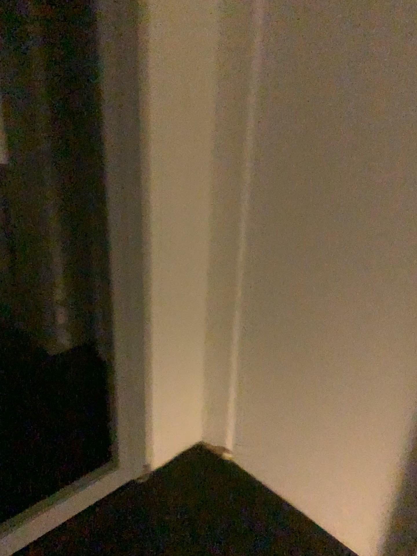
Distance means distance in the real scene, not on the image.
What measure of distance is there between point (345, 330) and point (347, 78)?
0.69 meters

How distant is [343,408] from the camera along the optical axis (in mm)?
1432

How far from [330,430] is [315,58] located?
1.11 metres

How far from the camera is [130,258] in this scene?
151 cm

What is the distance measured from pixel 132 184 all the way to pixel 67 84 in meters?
1.12

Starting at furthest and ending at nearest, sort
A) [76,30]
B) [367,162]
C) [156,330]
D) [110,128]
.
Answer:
[76,30]
[156,330]
[110,128]
[367,162]

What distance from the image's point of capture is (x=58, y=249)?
2471mm

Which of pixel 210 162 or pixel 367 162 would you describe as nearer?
pixel 367 162

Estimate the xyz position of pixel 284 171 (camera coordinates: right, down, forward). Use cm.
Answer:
(23, -30, 137)

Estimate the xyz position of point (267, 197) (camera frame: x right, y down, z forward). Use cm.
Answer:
(18, -23, 144)

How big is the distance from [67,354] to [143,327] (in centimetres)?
113

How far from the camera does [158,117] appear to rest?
140 centimetres

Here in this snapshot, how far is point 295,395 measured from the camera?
1.56m

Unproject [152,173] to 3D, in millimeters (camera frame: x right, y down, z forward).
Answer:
(-175, -308, 1454)

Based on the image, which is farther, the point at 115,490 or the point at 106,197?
the point at 115,490

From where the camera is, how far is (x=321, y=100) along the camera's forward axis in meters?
1.23

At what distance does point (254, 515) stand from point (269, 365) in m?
0.57

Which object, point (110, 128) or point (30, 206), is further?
point (30, 206)

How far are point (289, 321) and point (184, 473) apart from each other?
2.69 ft

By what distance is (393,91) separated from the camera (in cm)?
109

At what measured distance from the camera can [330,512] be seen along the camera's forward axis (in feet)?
5.18

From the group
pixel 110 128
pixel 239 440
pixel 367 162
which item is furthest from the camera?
pixel 239 440

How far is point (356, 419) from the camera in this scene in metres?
1.41
